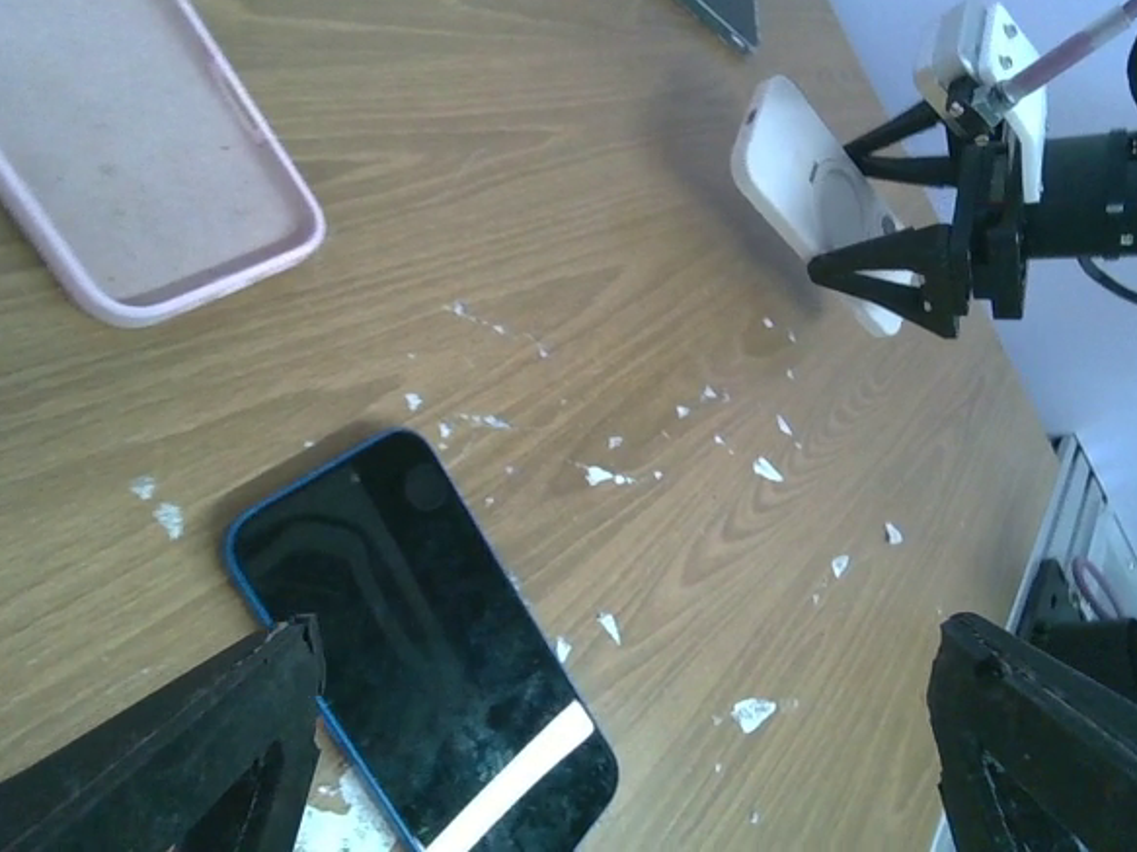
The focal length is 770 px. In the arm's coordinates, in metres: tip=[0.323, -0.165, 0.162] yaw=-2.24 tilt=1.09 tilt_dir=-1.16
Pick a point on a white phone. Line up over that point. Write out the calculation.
White phone: pixel (796, 174)
Where the gripper would land: (238, 719)
Offset right in the picture ≈ 0.202 m
Offset up in the picture ≈ 0.258 m
Picture right, in the arm's axes = (cos(yaw), sin(yaw)) = (cos(-2.24), sin(-2.24)) = (-0.620, -0.784)
Picture up, in the arm's axes = (-sin(yaw), cos(yaw)) = (0.784, -0.620)
Move = offset right · picture right + offset up · picture up = 0.202 · (-0.620, -0.784) + 0.258 · (0.784, -0.620) = (0.077, -0.318) m
Goal = tip + move = (0.323, -0.165) + (0.077, -0.318) = (0.400, -0.483) m
Distance to move = √(0.077² + (-0.318)²) = 0.327 m
Already lined up (within 0.02 m)? 0.327 ≥ 0.02, so no
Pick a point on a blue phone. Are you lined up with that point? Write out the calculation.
Blue phone: pixel (453, 706)
Where the gripper would land: (238, 719)
Offset right in the picture ≈ 0.059 m
Offset up in the picture ≈ 0.005 m
Picture right, in the arm's axes = (cos(yaw), sin(yaw)) = (cos(-2.24), sin(-2.24)) = (-0.620, -0.784)
Picture up, in the arm's axes = (-sin(yaw), cos(yaw)) = (0.784, -0.620)
Move = offset right · picture right + offset up · picture up = 0.059 · (-0.620, -0.784) + 0.005 · (0.784, -0.620) = (-0.033, -0.049) m
Goal = tip + move = (0.323, -0.165) + (-0.033, -0.049) = (0.290, -0.214) m
Distance to move = √((-0.033)² + (-0.049)²) = 0.059 m
Lined up (within 0.02 m)? 0.059 ≥ 0.02, so no
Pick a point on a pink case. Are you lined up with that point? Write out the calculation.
Pink case: pixel (145, 178)
Where the gripper would land: (238, 719)
Offset right in the picture ≈ -0.057 m
Offset up in the picture ≈ 0.143 m
Picture right, in the arm's axes = (cos(yaw), sin(yaw)) = (cos(-2.24), sin(-2.24)) = (-0.620, -0.784)
Picture up, in the arm's axes = (-sin(yaw), cos(yaw)) = (0.784, -0.620)
Move = offset right · picture right + offset up · picture up = -0.057 · (-0.620, -0.784) + 0.143 · (0.784, -0.620) = (0.147, -0.044) m
Goal = tip + move = (0.323, -0.165) + (0.147, -0.044) = (0.470, -0.209) m
Distance to move = √(0.147² + (-0.044)²) = 0.153 m
Lined up (within 0.02 m)? 0.153 ≥ 0.02, so no
